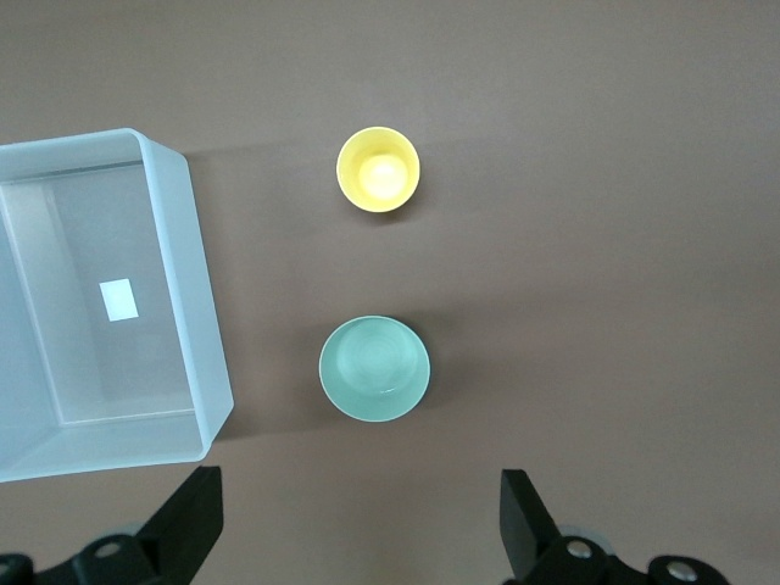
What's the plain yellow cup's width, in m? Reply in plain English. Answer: Just about 0.082m.
